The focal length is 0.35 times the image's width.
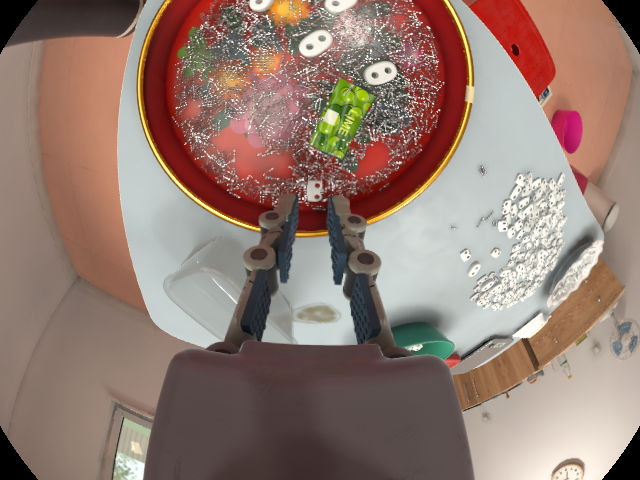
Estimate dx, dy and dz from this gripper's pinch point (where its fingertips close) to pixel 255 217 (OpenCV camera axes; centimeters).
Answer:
(-4.9, -0.8, 4.1)

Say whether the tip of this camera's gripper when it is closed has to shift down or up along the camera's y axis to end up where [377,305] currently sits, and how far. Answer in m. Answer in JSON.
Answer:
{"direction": "down", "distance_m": 0.035}

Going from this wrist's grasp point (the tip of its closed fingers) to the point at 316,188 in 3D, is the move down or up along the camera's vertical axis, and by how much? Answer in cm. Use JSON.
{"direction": "up", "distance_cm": 3.1}

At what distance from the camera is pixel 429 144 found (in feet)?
0.50

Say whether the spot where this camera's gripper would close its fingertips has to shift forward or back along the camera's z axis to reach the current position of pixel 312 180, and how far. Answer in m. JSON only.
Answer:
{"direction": "forward", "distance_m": 0.034}

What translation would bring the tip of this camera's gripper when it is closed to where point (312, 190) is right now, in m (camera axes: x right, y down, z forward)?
(-0.002, -0.030, 0.039)

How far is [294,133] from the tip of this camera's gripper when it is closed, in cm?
6.9

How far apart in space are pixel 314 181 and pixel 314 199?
0.02 m

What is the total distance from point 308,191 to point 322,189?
1.2cm

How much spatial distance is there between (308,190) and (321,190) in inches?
0.42

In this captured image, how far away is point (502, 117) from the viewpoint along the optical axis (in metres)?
0.14

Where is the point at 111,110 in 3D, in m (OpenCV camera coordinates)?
(-1.010, -0.627, 0.605)

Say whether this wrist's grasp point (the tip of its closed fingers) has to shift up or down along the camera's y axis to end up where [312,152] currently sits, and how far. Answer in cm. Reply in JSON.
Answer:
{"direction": "up", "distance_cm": 5.5}

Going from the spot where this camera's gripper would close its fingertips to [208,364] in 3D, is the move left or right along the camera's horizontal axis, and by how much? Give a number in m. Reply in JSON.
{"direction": "left", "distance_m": 0.022}

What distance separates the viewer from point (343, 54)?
11.3 cm

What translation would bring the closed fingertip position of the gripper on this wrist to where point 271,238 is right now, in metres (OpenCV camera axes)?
(-0.019, 0.010, -0.032)

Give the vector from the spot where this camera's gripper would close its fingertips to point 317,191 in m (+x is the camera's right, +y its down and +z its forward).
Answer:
(0.002, -0.029, 0.039)

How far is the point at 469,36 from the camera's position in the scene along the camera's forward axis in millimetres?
95

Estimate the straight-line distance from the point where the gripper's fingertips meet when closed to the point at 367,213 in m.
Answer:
0.06

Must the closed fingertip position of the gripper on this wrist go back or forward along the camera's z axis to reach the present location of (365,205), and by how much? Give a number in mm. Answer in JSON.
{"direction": "forward", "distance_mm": 43}
